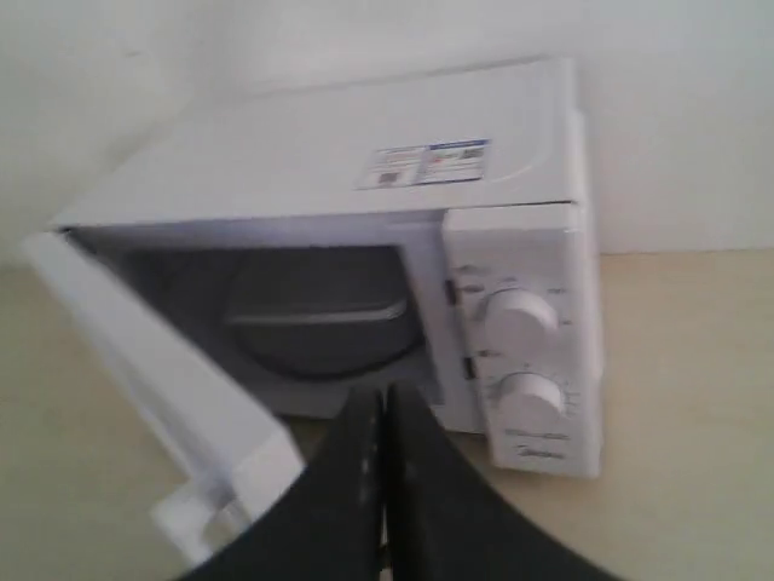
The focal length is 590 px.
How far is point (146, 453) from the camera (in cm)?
61.7
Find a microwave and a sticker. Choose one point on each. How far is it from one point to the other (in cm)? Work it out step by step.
Microwave: pixel (307, 245), depth ~ 44.3 cm
Sticker: pixel (442, 162), depth ~ 43.5 cm
Gap across the image ~ 11.6 cm
Depth gap = 44.3 - 43.5 = 0.8 cm
Total distance = sqrt(gap across the image**2 + depth gap**2) = sqrt(11.6**2 + 0.8**2) = 11.6 cm
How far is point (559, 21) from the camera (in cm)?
57.8
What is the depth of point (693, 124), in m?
0.607
